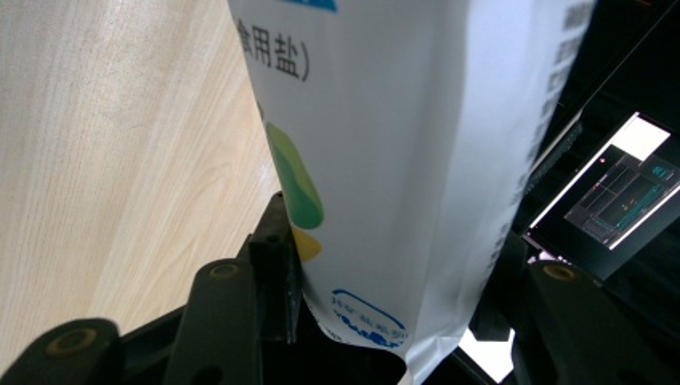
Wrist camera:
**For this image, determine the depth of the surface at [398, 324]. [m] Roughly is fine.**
Approximately 0.08 metres.

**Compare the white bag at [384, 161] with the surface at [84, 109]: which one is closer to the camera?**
The white bag at [384, 161], it seems.

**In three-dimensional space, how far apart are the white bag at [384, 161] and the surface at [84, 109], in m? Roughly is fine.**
Looks like 0.18 metres.

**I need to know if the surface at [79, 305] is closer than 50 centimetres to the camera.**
yes

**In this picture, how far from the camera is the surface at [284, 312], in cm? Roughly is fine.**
Depth: 8 centimetres.

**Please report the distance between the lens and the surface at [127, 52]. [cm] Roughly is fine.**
The camera is 17 centimetres from the surface at [127, 52].

